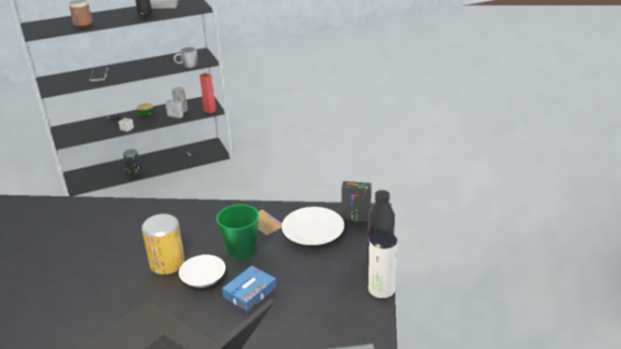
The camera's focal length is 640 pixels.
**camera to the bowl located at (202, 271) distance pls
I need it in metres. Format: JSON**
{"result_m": 1.35}

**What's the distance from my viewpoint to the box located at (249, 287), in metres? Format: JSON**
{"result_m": 1.27}

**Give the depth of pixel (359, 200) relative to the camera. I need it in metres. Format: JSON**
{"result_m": 1.46}

